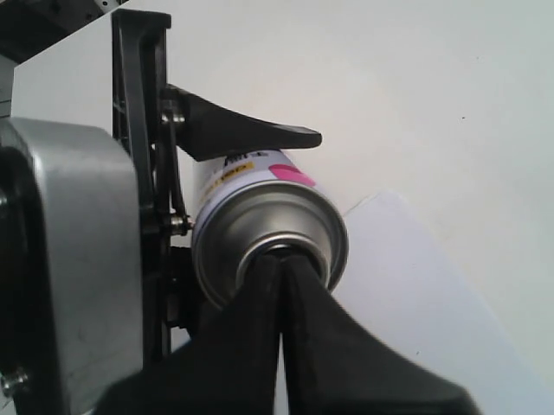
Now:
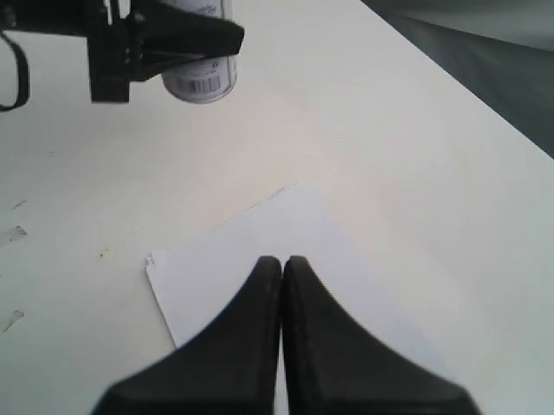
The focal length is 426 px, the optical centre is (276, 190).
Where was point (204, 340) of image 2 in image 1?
on the gripper
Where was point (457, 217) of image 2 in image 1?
out of view
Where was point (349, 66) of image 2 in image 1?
out of view
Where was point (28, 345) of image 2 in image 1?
out of view
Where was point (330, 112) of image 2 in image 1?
[439, 70]
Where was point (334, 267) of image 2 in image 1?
[450, 343]
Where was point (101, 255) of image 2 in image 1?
hidden
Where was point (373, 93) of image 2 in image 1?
[515, 29]
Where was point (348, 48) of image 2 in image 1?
out of view
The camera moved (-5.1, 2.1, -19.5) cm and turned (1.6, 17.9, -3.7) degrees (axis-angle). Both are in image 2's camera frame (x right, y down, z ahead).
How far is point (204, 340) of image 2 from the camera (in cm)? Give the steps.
Match in image 1: it moves with the camera, so can't triangulate
Depth ~ 7.3 cm
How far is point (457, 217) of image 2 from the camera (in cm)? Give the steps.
Match in image 1: out of view, so can't triangulate
Depth ~ 50.5 cm
